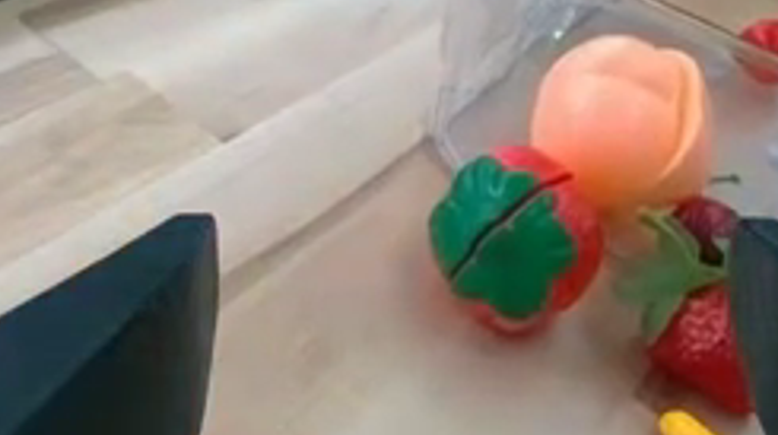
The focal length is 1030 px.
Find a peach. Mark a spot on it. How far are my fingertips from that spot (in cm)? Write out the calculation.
Where the fingertips would meet: at (479, 261), depth ≈ 11.0 cm
Peach: at (620, 119), depth ≈ 27.9 cm
Forward = object depth − fingertip depth = 27.9 − 11.0 = 16.9 cm
Right of the fingertips ≈ 5.4 cm
Down from the fingertips ≈ -0.9 cm
Straight-line distance = √(forward² + right² + down²) = √(16.9² + 5.4² + (-0.9)²) = 17.8 cm
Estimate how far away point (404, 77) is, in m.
0.395
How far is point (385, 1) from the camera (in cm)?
43.9
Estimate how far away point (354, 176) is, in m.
0.339
